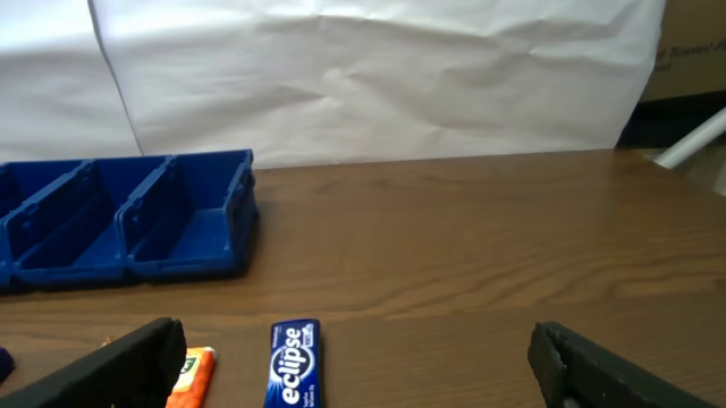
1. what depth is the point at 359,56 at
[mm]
535 millimetres
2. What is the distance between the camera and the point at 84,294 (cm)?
36.3 centimetres
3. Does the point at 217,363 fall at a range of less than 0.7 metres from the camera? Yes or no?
yes
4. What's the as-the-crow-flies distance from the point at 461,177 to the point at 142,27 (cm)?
49.1 centimetres
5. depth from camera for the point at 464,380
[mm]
271 millimetres
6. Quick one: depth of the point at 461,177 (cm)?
57.1 centimetres
